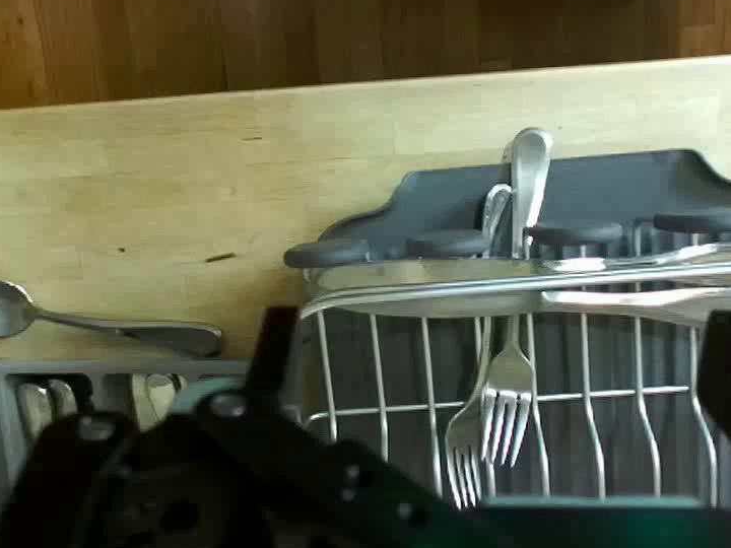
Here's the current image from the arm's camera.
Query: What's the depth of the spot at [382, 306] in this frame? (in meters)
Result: Roughly 0.434 m.
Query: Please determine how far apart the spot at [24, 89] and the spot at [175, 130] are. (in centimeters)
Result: ~104.7 cm
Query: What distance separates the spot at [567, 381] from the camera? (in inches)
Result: I'd say 17.9 in.
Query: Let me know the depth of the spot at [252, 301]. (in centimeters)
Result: 49.6 cm from the camera.
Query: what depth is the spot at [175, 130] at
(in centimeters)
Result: Close to 47.0 cm.
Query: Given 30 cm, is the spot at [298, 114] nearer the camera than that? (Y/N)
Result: N
